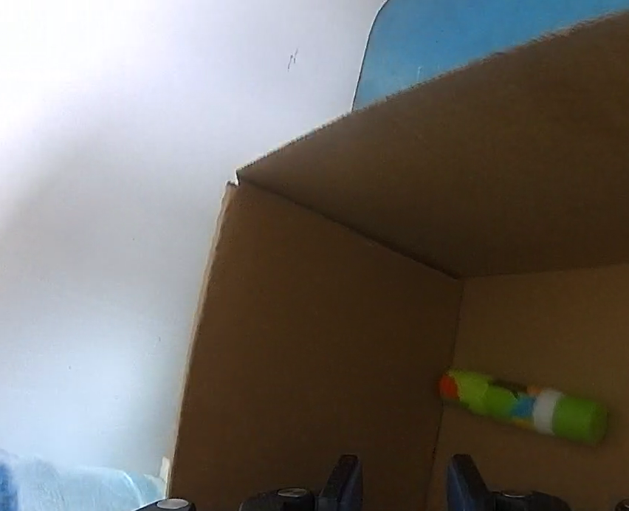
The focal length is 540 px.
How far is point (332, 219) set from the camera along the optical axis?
18.6 centimetres

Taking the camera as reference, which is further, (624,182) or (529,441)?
(529,441)

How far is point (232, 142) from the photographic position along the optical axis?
2.738ft

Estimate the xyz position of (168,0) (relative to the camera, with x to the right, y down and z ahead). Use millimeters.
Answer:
(-232, -391, 763)

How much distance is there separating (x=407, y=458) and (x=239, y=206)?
0.365 feet

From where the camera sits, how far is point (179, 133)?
2.570ft

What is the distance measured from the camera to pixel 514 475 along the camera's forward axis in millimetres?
171

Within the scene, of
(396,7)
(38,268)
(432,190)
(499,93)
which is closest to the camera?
(499,93)

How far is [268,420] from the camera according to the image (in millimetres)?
167

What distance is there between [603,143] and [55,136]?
717 mm

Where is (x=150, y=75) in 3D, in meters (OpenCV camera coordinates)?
(-0.243, -0.264, 0.752)

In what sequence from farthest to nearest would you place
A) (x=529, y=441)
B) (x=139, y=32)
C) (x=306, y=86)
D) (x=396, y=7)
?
(x=306, y=86) → (x=139, y=32) → (x=396, y=7) → (x=529, y=441)

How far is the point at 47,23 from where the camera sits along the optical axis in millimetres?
658

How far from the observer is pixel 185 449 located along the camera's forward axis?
152 mm

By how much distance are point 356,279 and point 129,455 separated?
2.160 feet

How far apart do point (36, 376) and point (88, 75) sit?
405 millimetres

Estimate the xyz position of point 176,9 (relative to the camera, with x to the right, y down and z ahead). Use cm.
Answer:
(-22.1, -37.8, 77.1)

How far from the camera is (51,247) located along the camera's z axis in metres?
0.675

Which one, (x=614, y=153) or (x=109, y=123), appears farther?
(x=109, y=123)

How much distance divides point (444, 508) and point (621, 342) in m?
0.093

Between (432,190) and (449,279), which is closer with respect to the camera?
(432,190)

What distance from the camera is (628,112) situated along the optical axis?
92mm

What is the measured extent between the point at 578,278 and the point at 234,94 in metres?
0.739
